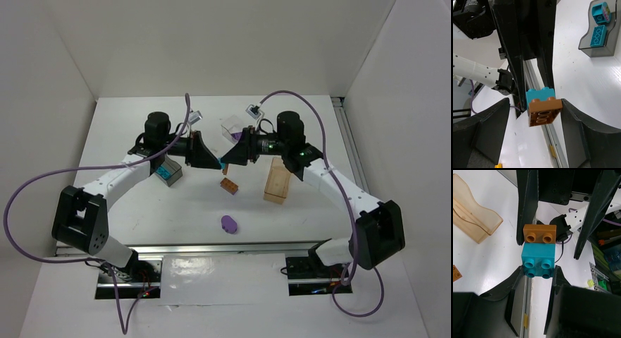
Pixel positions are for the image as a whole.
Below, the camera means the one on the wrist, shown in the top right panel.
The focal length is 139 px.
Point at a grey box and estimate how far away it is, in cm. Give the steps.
Pixel: (596, 51)
Edge pixels: (589, 24), (619, 31)
Size in the image = sqrt((619 - 589)**2 + (31 - 24)**2) = 31 px
True size ~ 8.8 cm
Depth = focal length * true size / size in the image = 139 * 8.8 / 31 = 39.5 cm
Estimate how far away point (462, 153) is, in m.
0.06
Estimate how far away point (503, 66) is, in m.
0.83
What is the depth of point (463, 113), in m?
1.56
